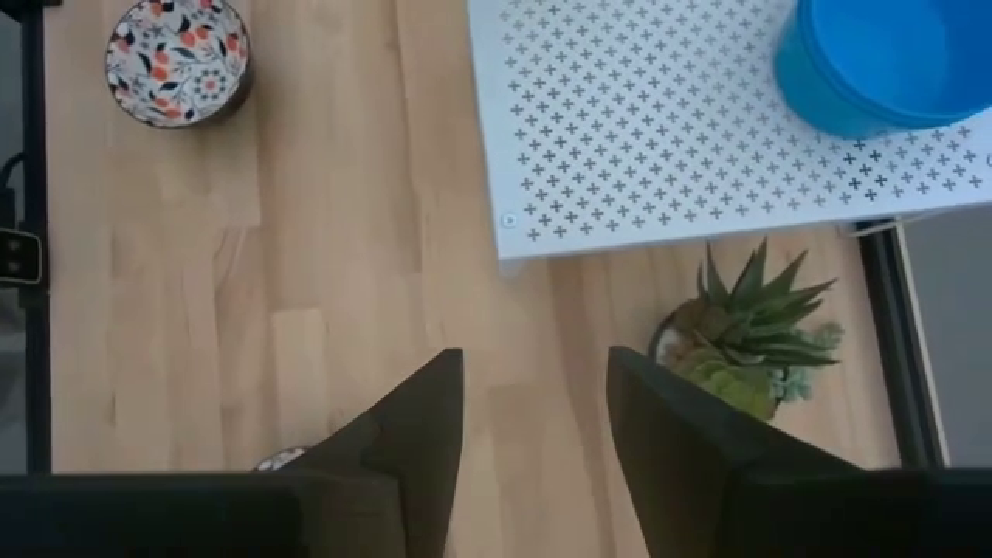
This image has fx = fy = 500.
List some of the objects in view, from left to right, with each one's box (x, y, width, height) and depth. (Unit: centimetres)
- floral patterned bowl: [105, 0, 148, 129], 44.8 cm
- white perforated metal shelf: [468, 0, 524, 260], 31.5 cm
- green succulent plant: [651, 239, 192, 181], 34.2 cm
- blue plastic bucket: [775, 0, 217, 138], 27.2 cm

